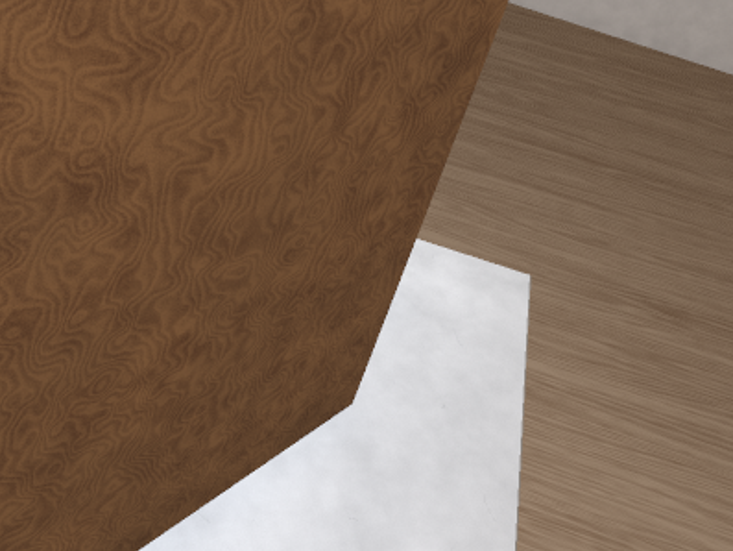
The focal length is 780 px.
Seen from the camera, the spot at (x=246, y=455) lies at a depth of 20.7 in.
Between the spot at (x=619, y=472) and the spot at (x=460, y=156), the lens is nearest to the spot at (x=619, y=472).
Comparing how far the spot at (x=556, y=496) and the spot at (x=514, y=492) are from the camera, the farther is the spot at (x=556, y=496).
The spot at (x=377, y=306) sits 21.0 in from the camera.
